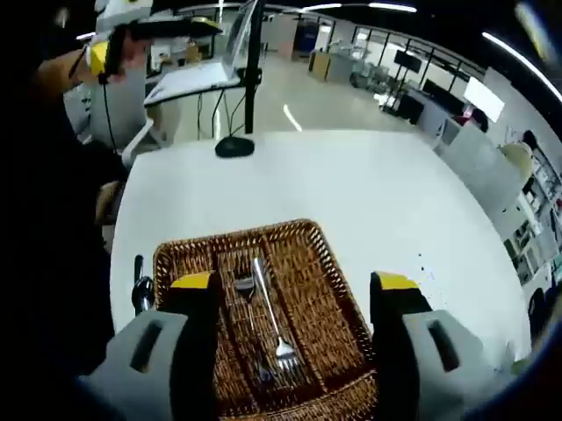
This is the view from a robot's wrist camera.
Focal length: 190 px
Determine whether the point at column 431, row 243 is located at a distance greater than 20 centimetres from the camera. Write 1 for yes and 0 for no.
1
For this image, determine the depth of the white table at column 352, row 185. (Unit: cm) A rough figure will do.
42 centimetres
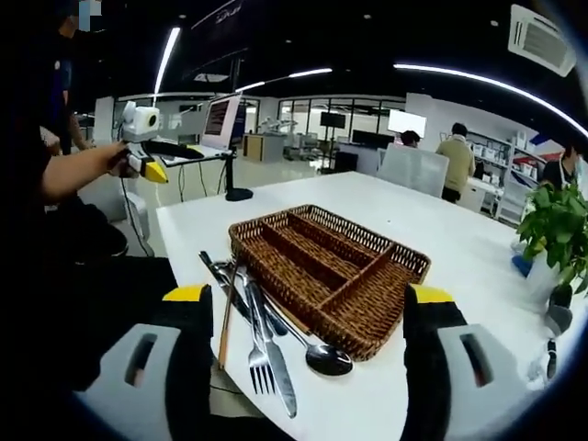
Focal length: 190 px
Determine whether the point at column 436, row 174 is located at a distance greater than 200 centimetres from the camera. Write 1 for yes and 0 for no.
0
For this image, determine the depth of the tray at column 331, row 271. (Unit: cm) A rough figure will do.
30 centimetres
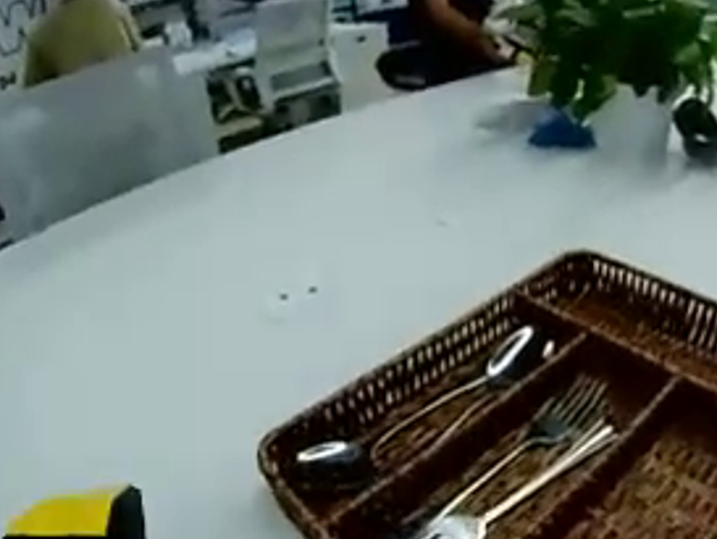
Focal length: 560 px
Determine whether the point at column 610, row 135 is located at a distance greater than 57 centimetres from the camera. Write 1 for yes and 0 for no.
1
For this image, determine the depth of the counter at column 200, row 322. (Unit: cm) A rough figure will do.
58 centimetres
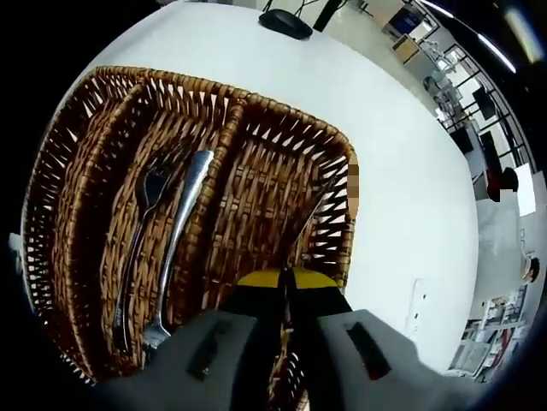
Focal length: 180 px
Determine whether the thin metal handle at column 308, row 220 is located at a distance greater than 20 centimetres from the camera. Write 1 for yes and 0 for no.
0
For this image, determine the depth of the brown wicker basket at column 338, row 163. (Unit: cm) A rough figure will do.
13 centimetres
